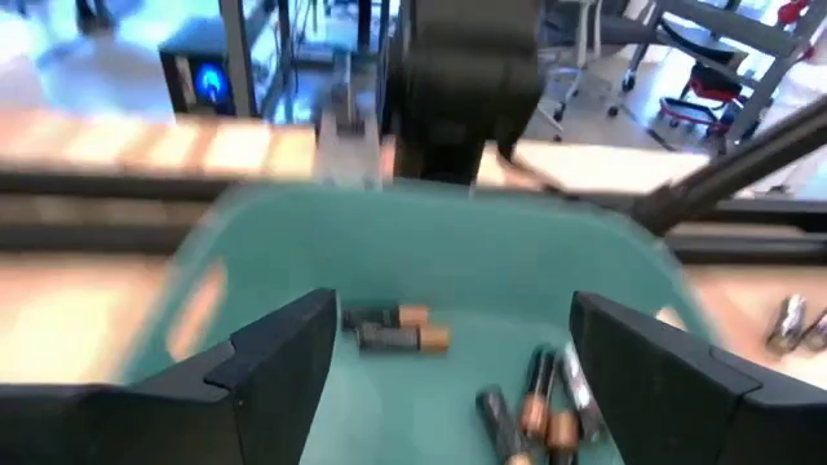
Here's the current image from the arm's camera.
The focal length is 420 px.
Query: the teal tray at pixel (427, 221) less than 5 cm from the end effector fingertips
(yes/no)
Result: No
